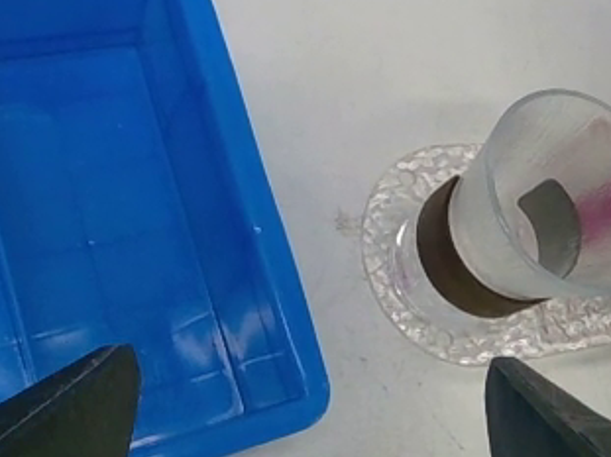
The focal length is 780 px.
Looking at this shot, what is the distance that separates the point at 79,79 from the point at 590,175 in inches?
9.00

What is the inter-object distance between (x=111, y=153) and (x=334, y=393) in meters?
0.148

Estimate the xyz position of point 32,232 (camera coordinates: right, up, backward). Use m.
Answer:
(-0.115, -0.002, -0.330)

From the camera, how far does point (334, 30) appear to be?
1.355 ft

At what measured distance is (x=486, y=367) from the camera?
15.01 inches

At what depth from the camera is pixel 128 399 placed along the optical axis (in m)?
0.147

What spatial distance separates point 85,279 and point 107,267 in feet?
0.034

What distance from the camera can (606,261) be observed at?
31.0 cm

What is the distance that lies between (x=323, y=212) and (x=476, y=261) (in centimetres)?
9.8

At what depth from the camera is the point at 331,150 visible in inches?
15.38

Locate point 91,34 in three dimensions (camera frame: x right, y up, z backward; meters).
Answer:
(-0.093, 0.085, -0.347)

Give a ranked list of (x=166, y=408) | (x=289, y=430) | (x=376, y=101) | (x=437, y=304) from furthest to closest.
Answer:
(x=376, y=101) → (x=437, y=304) → (x=166, y=408) → (x=289, y=430)

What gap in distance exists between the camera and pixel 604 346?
0.407 metres

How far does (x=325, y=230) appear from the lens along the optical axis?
37.6 cm

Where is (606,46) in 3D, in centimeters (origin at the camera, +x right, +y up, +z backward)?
(18.4, 11.1, -47.2)

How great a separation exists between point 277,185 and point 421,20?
13.5cm

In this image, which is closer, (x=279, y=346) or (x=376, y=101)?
(x=279, y=346)

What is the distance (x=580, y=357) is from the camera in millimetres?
401

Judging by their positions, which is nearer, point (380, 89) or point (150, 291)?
point (150, 291)

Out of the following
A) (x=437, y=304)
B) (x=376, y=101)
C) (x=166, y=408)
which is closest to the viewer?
(x=166, y=408)

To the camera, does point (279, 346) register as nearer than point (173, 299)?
Yes

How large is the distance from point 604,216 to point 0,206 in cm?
25.4

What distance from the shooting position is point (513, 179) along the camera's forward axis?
350mm
